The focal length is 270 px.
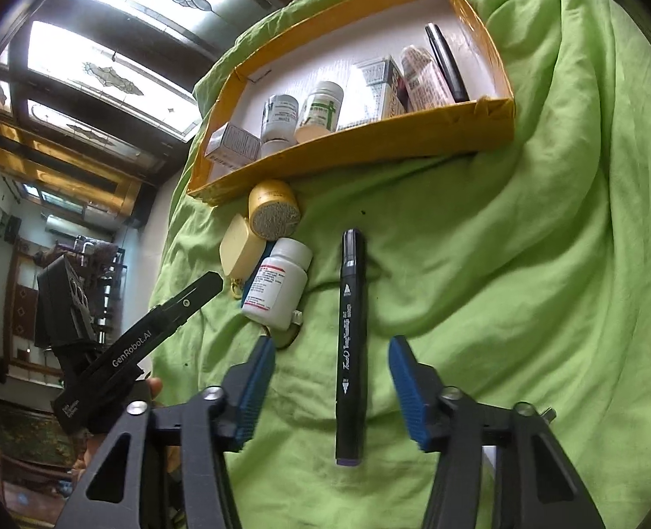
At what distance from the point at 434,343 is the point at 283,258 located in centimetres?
11.2

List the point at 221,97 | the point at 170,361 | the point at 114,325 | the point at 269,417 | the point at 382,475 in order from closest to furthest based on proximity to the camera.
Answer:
the point at 382,475 < the point at 269,417 < the point at 170,361 < the point at 221,97 < the point at 114,325

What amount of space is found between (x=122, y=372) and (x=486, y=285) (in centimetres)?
21.7

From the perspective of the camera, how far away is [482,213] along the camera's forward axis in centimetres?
12.1

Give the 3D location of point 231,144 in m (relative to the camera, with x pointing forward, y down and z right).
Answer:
(0.236, -0.120, -0.094)

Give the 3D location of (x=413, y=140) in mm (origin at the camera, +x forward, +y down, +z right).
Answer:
(140, -74, 52)

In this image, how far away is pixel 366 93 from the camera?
149mm

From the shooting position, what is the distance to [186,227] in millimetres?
307

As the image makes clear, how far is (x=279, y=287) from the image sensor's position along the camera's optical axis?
0.560ft

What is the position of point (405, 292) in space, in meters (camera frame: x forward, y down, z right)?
(0.150, 0.016, 0.047)

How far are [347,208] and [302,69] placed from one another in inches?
8.62

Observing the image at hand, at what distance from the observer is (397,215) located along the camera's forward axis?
0.535ft

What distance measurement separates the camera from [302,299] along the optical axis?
0.621 feet

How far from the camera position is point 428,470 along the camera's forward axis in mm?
106

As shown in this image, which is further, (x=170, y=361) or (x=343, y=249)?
(x=170, y=361)

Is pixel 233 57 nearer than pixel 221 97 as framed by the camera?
No

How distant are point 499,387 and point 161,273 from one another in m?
0.394

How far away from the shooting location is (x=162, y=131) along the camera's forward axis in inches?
57.63

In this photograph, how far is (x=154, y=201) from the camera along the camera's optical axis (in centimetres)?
227.3

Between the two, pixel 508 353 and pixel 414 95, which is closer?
pixel 508 353

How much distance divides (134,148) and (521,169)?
2450 mm

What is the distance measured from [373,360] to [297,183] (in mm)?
148

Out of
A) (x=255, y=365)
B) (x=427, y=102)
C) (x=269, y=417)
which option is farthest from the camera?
(x=269, y=417)
